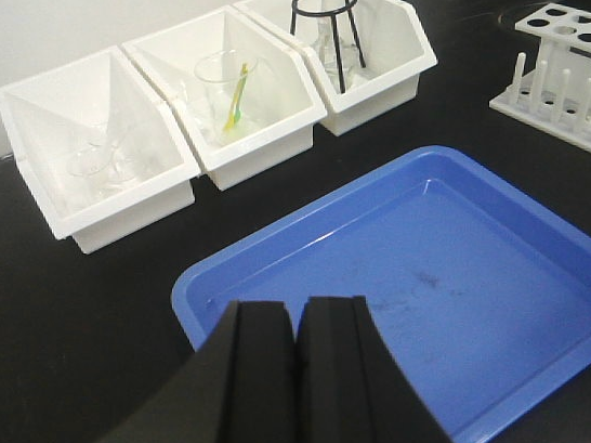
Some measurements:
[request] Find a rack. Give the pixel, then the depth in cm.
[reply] (589, 72), 56 centimetres
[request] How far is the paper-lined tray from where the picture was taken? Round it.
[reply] I can't answer that: there isn't a paper-lined tray in the photo.
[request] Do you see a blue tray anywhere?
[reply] Yes
